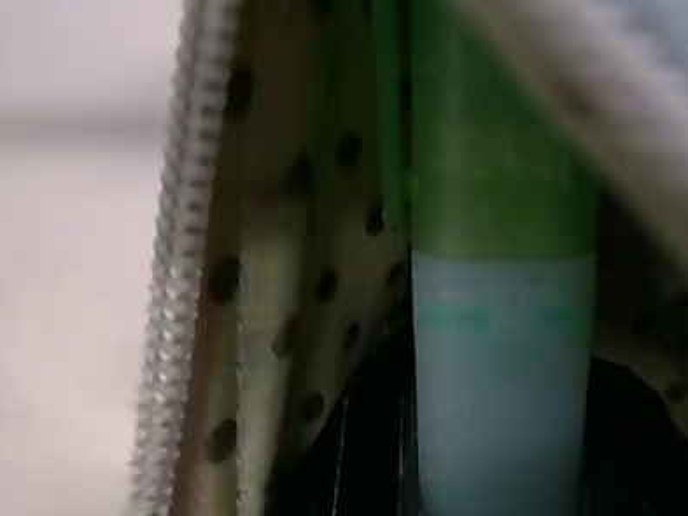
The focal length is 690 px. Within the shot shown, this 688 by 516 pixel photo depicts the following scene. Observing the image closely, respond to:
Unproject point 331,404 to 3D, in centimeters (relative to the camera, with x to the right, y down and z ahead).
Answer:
(-0.1, 1.6, 7.3)

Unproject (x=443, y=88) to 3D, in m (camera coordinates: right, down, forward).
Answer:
(0.008, -0.014, 0.058)

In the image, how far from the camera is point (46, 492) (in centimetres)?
13.4

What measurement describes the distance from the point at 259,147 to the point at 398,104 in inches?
0.52

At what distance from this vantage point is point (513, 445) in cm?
6.0

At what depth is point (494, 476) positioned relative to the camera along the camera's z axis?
6.0cm

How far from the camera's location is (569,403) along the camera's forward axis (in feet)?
0.20

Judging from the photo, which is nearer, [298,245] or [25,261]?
[298,245]

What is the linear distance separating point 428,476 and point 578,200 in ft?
0.09

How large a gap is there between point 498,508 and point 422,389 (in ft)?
0.04

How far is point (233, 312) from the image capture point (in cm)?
6.6

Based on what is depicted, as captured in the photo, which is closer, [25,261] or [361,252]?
[361,252]

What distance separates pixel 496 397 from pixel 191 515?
0.102ft

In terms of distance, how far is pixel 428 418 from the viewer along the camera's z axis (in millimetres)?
63

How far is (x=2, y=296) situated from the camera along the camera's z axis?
0.454ft

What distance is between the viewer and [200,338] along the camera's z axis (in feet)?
0.21

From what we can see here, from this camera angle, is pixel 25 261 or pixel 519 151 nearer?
pixel 519 151

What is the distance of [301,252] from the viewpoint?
67 mm

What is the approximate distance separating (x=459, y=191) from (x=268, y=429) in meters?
0.03

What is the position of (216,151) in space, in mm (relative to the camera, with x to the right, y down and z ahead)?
(-11, -9, 64)
